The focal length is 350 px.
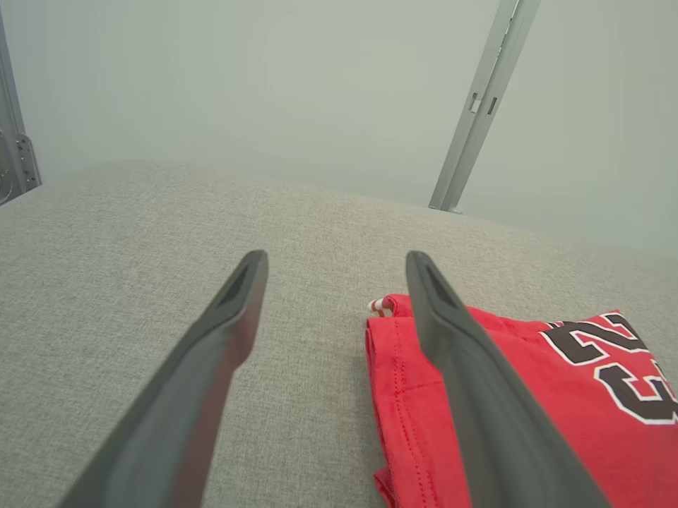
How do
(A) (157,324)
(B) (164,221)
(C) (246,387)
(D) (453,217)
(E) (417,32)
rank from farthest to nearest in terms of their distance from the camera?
(E) (417,32)
(D) (453,217)
(B) (164,221)
(A) (157,324)
(C) (246,387)

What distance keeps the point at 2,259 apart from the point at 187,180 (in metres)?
0.208

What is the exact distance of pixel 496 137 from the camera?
0.748m

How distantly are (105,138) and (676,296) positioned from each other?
1028 mm

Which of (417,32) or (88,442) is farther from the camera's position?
(417,32)

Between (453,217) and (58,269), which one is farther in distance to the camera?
(453,217)

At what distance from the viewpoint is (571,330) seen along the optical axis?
256 mm

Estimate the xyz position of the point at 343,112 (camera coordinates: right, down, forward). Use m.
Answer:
(0.010, -0.299, 0.715)

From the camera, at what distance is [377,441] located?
198 mm

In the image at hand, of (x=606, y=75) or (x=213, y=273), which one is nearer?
(x=213, y=273)

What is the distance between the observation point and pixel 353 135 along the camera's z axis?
0.742 metres

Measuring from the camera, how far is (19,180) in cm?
77.3

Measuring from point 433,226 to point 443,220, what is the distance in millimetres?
32

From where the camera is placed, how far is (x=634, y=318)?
1.111 feet

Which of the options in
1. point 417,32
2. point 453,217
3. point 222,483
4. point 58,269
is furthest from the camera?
point 417,32

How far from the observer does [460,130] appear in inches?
29.05

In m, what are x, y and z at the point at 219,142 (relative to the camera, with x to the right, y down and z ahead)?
(-0.265, -0.248, 0.747)

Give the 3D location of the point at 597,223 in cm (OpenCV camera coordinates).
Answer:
(64.1, -7.6, 85.7)

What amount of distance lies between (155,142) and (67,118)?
0.645ft

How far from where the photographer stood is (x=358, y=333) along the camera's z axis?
0.255 meters

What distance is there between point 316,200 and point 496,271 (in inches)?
8.65

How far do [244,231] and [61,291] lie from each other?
0.502 feet

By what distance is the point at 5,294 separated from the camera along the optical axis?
225 millimetres
